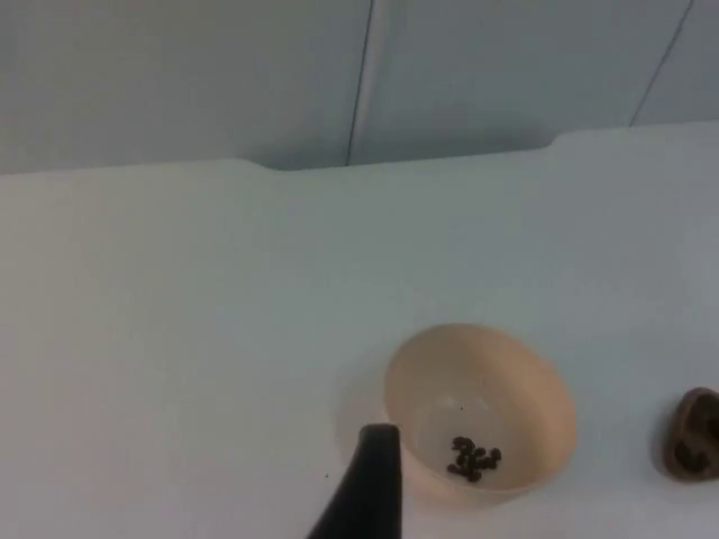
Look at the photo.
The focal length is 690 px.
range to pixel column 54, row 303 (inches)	23.1
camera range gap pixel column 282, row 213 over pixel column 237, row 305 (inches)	3.7
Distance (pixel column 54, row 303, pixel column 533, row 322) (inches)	16.9
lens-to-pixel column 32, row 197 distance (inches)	26.4
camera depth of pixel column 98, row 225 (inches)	25.9
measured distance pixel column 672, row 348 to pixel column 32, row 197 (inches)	24.9
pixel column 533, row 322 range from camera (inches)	26.0
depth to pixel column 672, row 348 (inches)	26.2
